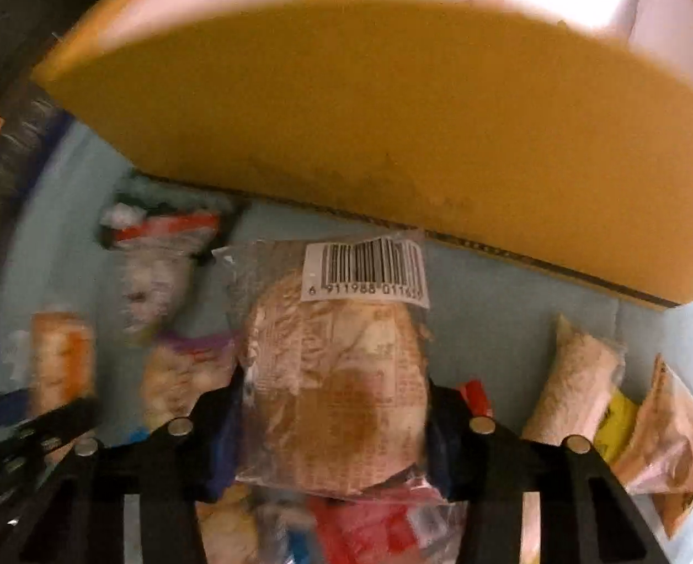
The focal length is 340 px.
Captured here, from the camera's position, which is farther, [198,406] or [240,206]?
[240,206]

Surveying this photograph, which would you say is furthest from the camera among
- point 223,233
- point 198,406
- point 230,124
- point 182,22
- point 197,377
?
point 223,233

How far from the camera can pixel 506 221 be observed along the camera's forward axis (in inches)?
4.37

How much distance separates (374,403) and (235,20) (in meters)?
0.103

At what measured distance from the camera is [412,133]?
8.5cm

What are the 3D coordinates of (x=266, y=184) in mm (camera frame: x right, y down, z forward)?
(-38, -47, 156)

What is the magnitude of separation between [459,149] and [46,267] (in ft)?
1.108

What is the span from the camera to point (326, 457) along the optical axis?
0.275ft

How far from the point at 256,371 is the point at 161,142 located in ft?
0.403

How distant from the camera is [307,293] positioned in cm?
9.8

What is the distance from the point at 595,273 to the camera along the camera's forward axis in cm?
11.8

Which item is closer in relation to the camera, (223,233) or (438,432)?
(438,432)

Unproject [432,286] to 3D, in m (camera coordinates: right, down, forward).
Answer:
(0.039, 0.002, 0.151)

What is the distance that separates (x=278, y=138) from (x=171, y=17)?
0.188ft

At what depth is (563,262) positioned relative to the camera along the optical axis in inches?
4.81

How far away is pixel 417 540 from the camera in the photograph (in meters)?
0.103

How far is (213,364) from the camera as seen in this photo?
136 mm

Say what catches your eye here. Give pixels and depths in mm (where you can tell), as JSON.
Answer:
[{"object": "orange bag", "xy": [668, 439]}, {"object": "pale roll", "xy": [577, 384], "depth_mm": 104}, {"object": "clear wrapper", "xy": [337, 384]}]
